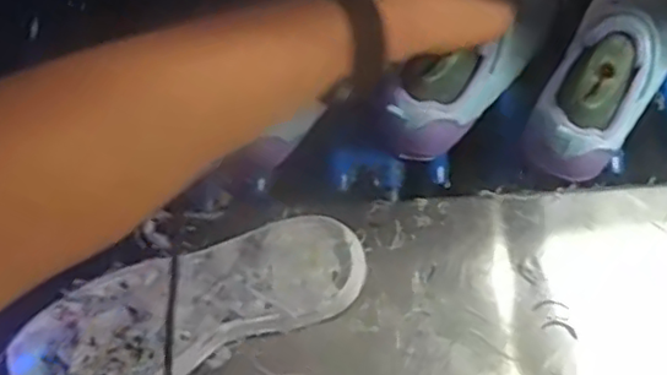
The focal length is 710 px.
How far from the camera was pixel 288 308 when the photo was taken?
17.75 inches

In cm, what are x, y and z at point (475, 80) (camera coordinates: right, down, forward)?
(10.5, -7.9, 51.9)

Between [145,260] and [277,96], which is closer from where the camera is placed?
[277,96]

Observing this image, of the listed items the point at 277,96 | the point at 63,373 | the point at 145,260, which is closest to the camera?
the point at 277,96

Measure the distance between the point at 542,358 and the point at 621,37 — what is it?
230 mm

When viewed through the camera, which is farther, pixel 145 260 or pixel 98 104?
pixel 145 260

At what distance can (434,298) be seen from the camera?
1.566ft

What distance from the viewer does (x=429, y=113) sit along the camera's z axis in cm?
49.9

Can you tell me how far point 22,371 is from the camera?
44.3cm

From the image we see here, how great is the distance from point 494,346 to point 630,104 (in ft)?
0.67

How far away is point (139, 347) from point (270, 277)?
0.09 m

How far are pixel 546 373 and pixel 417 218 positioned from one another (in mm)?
133

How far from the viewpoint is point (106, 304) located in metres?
0.47

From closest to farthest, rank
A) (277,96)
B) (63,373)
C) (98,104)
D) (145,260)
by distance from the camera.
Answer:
(98,104)
(277,96)
(63,373)
(145,260)

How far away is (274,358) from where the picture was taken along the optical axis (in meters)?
0.47

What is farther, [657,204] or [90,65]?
[657,204]

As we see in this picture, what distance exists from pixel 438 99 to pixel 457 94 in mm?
22

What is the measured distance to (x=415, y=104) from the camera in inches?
19.55

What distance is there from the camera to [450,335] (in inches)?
18.37

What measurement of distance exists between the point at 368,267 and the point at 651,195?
0.21m

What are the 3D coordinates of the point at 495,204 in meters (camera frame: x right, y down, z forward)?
(0.115, 0.012, 0.500)

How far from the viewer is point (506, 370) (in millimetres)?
454

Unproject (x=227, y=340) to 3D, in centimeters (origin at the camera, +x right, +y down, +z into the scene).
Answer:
(-6.7, 9.8, 46.8)
